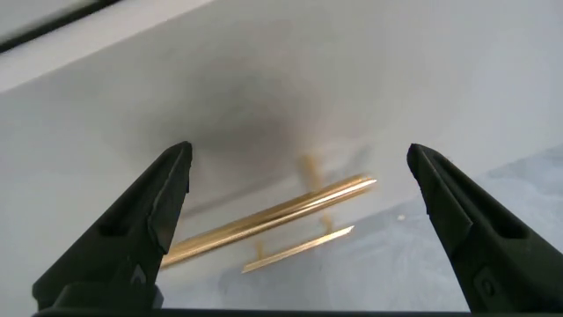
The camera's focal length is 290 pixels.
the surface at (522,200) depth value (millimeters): 486
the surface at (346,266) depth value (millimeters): 543
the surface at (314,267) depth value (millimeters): 554
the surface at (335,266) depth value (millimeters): 547
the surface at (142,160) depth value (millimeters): 133
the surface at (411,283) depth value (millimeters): 508
